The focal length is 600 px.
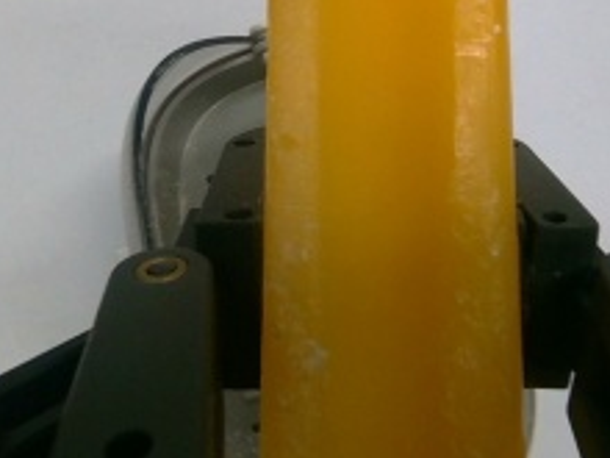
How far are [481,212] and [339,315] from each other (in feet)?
0.070

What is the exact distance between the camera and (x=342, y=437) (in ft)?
0.238

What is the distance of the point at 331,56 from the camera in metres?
0.075

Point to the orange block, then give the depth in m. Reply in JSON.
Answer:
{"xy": [389, 204], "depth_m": 0.073}

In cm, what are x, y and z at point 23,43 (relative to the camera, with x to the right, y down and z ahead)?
(-8.7, -5.8, 18.7)

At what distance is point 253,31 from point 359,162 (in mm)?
85

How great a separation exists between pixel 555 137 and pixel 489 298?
0.508 ft

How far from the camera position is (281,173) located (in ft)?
0.247

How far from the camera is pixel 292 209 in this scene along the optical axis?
2.94 inches

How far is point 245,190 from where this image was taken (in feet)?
0.302

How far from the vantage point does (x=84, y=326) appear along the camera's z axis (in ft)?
0.582

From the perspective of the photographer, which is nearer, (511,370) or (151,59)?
(511,370)

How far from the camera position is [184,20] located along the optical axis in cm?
19.4

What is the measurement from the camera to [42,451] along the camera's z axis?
6.8 centimetres

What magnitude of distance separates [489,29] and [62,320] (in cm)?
14.7

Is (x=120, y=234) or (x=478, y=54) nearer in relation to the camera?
(x=478, y=54)

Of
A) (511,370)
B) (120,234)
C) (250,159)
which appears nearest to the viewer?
(511,370)

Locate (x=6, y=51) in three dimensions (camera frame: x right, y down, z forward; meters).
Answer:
(-0.091, -0.055, 0.186)
